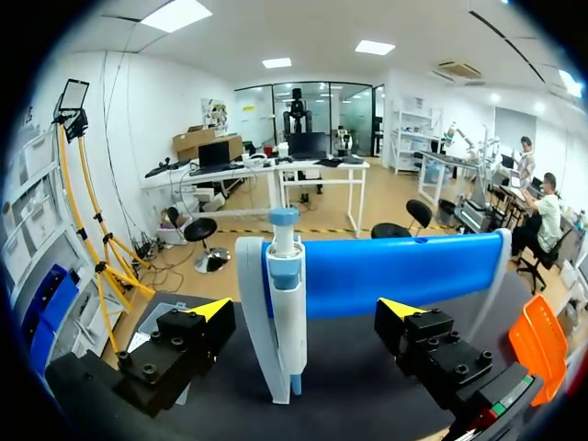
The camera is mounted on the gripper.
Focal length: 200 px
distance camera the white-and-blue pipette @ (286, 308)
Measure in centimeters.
12.2 cm.
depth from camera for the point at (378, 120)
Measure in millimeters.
4644 mm.
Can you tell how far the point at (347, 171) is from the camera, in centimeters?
392.3 cm.
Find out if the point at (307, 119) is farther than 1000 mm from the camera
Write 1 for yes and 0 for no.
1
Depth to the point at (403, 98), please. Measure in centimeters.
316.5 cm.
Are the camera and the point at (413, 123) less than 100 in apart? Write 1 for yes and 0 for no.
0
